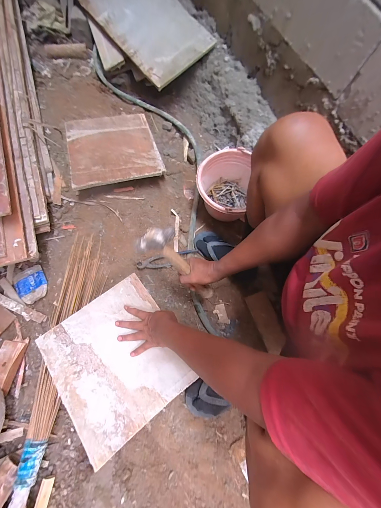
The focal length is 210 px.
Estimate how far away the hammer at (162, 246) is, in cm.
55.3
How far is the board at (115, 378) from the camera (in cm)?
53.7
